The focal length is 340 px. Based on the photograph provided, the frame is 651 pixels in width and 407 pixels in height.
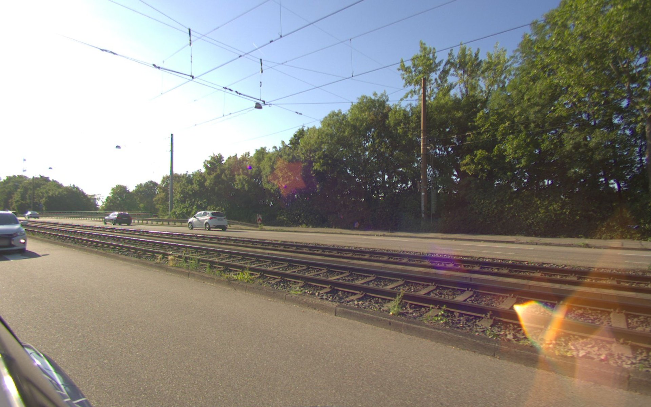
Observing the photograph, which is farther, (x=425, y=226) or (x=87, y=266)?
(x=425, y=226)

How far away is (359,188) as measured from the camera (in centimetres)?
3012

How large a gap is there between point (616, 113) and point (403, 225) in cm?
1507

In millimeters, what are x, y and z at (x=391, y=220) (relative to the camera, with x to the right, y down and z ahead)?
(5791, 1434, 27411)

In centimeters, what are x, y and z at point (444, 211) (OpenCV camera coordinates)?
(922, 65, 2524)

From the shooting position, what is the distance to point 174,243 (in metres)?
14.3

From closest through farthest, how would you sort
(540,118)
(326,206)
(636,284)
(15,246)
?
(636,284) → (15,246) → (540,118) → (326,206)

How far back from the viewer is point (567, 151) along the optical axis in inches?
770

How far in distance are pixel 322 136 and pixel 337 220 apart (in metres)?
7.36

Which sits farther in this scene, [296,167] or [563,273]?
[296,167]

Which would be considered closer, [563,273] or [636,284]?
[636,284]

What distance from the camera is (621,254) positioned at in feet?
42.7

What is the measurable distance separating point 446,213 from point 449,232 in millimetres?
1532

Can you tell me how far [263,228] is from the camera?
30.3 meters

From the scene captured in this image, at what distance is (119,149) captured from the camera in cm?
3822

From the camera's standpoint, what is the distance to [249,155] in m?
48.8

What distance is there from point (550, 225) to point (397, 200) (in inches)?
453

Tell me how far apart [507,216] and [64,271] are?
2298 centimetres

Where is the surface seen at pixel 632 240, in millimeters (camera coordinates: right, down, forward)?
(16387, 1978, 17773)

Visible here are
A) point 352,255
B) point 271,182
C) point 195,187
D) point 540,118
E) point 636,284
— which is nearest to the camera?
point 636,284

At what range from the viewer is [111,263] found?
31.7 ft

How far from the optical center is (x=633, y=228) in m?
18.3

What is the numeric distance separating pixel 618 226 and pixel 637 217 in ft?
2.97
